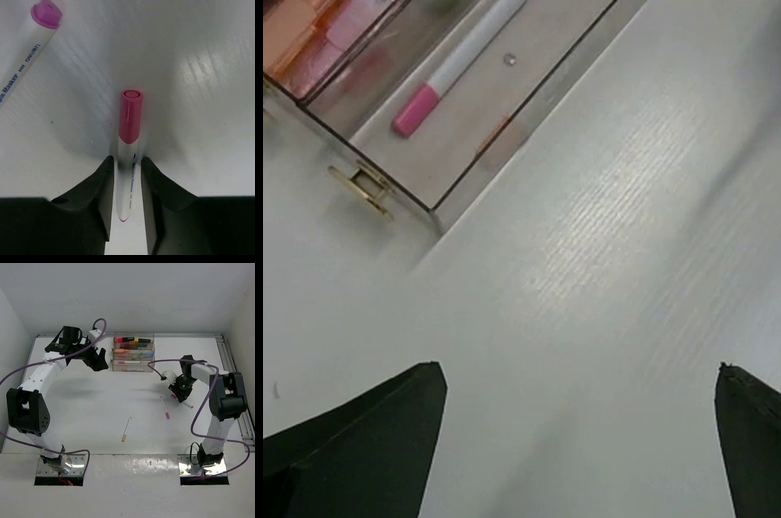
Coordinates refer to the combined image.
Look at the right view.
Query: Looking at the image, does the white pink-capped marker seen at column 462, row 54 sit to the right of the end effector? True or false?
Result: False
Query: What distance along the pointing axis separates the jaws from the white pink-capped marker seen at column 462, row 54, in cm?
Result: Around 25.2 cm
